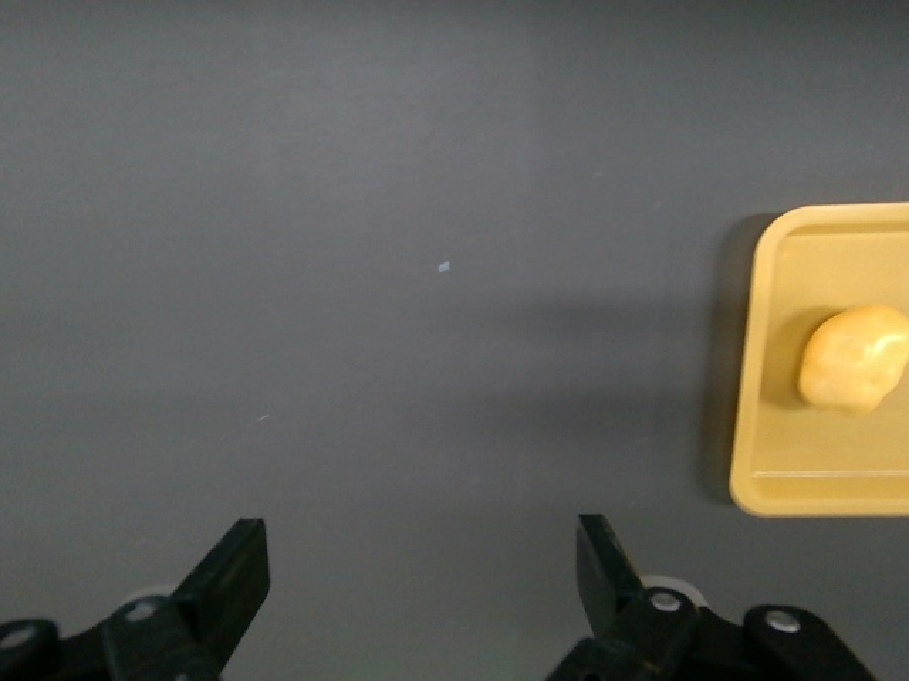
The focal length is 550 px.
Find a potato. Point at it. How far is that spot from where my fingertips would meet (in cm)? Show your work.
Where the fingertips would meet: pixel (424, 554), depth ≈ 16.4 cm
Potato: pixel (852, 359), depth ≈ 41.6 cm
Forward = object depth − fingertip depth = 41.6 − 16.4 = 25.2 cm
Right of the fingertips ≈ 31.1 cm
Down from the fingertips ≈ -5.2 cm
Distance = √(forward² + right² + down²) = √(25.2² + 31.1² + (-5.2)²) = 40.4 cm
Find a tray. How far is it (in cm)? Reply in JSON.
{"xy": [810, 470], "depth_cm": 49.2}
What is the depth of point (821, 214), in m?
0.411
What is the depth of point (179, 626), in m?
0.100
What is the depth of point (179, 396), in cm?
50.6
